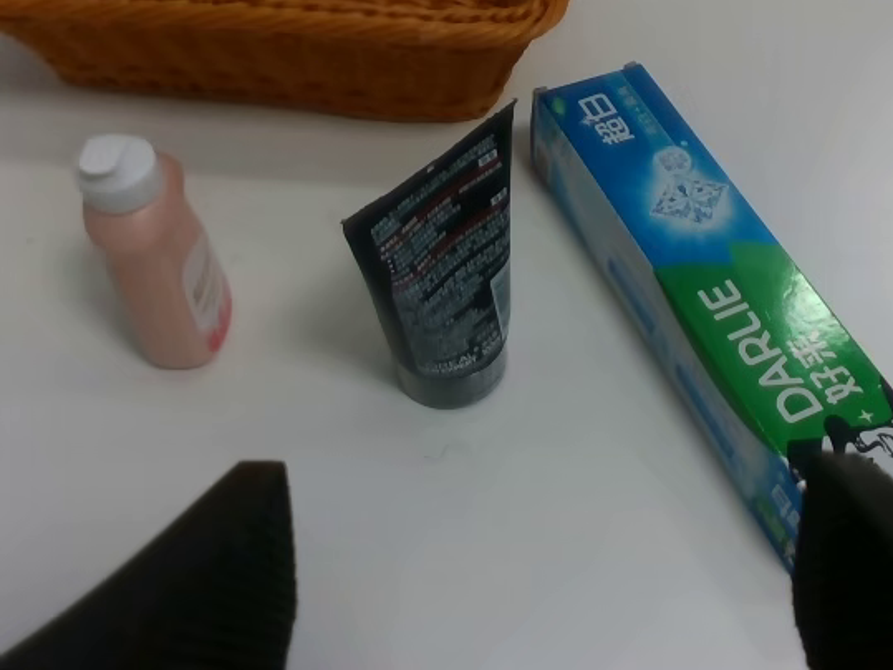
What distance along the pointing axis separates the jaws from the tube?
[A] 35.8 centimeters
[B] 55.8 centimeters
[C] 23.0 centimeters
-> [C]
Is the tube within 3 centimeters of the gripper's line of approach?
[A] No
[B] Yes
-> [A]
